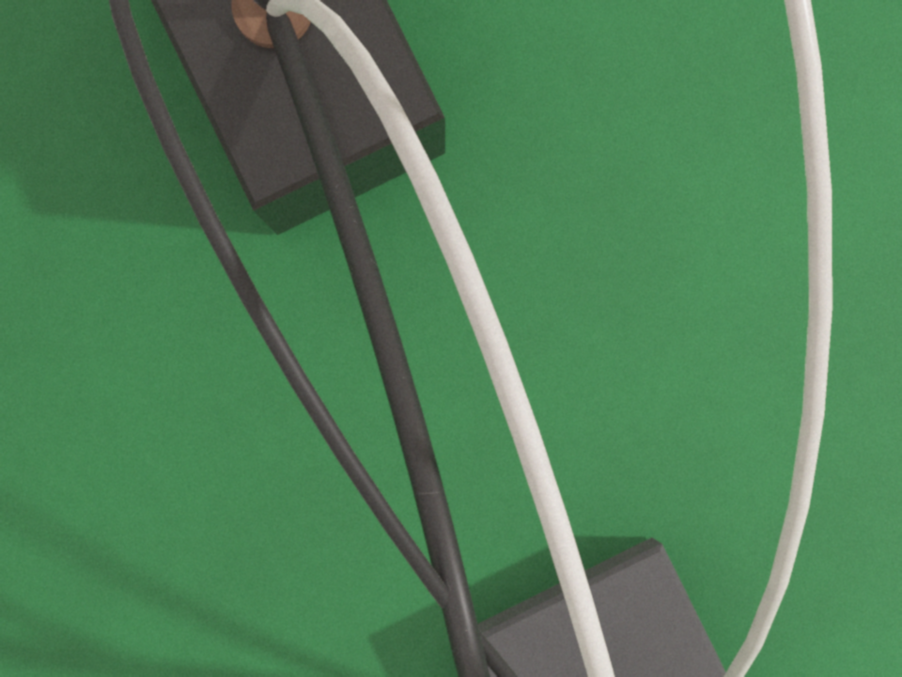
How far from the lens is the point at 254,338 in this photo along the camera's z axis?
53.8 cm

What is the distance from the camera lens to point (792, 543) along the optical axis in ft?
1.113

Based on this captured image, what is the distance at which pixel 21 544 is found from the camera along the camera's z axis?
533 millimetres

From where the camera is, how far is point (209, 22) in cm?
47.2

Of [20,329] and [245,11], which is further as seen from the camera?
[20,329]

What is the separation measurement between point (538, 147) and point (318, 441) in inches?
5.67

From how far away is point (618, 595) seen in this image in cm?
50.5

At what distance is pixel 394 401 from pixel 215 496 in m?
0.165

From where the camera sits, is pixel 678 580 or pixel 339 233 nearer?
pixel 339 233

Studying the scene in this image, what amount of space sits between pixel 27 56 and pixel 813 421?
36.4 cm

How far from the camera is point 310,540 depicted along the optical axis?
534 mm

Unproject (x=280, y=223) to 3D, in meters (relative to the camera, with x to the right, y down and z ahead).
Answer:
(-0.064, -0.043, 0.516)

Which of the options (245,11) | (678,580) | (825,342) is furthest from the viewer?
(678,580)

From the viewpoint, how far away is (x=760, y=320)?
0.539 meters

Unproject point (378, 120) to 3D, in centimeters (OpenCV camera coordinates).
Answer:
(-2.5, -7.4, 47.1)

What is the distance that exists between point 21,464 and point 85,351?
0.051 metres

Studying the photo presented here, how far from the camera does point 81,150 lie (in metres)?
0.541

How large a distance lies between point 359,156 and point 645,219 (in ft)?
0.424

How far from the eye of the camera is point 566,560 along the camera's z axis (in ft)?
0.999

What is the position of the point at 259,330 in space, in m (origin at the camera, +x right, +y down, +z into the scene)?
(-0.047, -0.002, 0.341)

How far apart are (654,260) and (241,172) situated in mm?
169

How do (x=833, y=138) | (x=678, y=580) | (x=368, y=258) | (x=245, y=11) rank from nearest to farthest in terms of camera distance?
(x=368, y=258), (x=245, y=11), (x=678, y=580), (x=833, y=138)

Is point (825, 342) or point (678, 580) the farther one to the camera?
point (678, 580)
